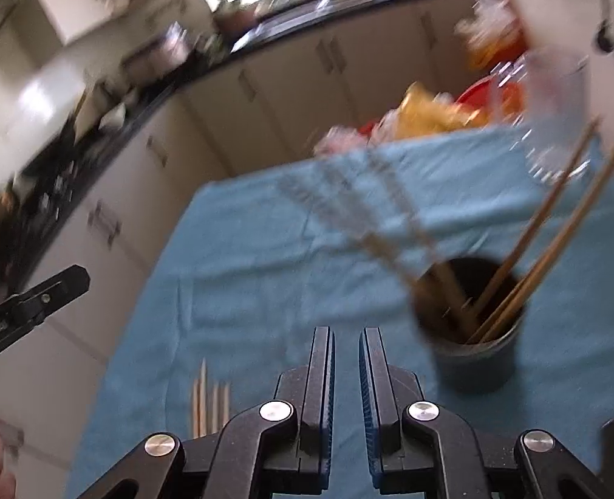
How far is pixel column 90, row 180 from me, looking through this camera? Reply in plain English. The distance between the lens and pixel column 90, row 180 is 43.8 inches.
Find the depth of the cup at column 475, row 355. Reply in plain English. The cup at column 475, row 355 appears at a camera distance of 8.5 inches.
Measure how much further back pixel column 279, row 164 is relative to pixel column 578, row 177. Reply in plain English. The extra depth of pixel column 279, row 164 over pixel column 578, row 177 is 56.6 inches.
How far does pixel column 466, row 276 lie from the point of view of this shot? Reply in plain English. Along the camera's viewing axis, pixel column 466, row 276 is 10.4 inches out.
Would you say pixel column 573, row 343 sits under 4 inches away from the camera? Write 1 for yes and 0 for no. 0
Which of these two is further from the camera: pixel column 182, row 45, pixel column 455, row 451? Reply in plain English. Comparing how far pixel column 182, row 45 and pixel column 455, row 451 are from the camera, the farther is pixel column 182, row 45.
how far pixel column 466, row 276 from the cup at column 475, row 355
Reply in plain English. The straight-line distance between pixel column 466, row 276 and the cup at column 475, row 355 is 2.8 inches.
